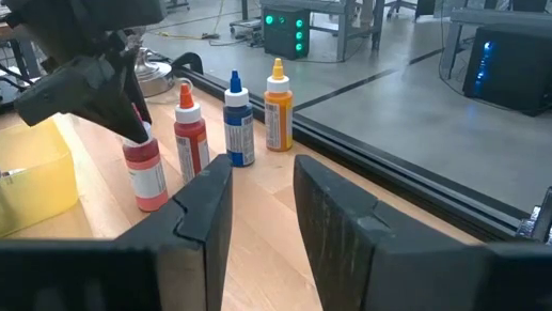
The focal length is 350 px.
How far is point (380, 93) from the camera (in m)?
3.077
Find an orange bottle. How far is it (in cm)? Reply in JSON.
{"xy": [278, 117], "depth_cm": 44.0}
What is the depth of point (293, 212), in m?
0.354
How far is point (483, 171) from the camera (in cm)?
196.6
